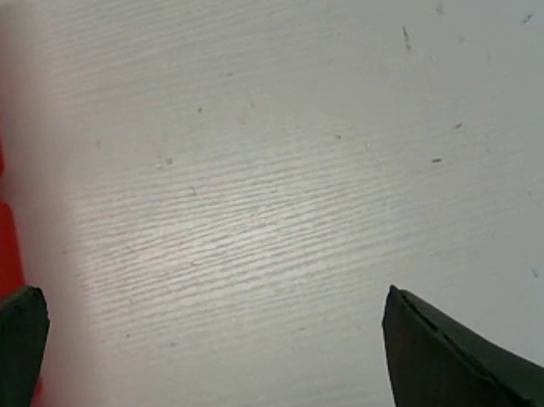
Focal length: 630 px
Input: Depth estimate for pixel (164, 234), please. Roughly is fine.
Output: Around 33 cm.
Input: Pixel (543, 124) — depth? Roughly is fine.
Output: Roughly 33 cm.
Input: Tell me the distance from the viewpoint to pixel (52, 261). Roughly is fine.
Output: Pixel (52, 261) sits about 33 cm away.
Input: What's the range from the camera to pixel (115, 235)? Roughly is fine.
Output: Roughly 33 cm.
